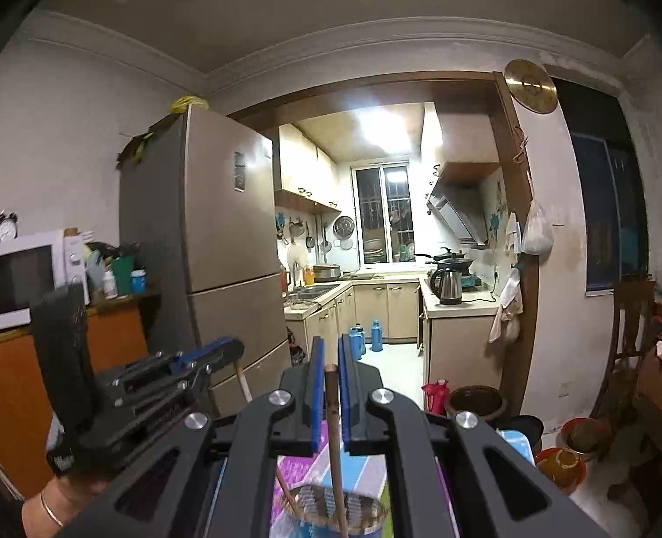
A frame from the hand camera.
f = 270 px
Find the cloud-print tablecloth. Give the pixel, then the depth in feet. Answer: No cloud-print tablecloth visible.
Is a tall fridge in the frame? Answer: Yes.
